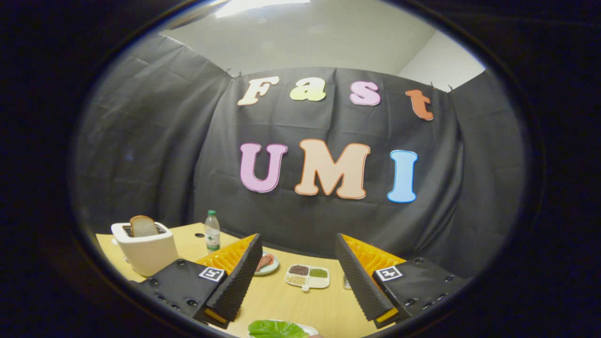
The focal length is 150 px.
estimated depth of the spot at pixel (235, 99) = 38.8 in
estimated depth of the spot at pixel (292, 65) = 43.7 in
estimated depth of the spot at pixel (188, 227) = 25.0 in
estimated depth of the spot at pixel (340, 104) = 32.5 in
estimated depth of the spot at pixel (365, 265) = 3.1 in
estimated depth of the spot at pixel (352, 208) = 28.9 in
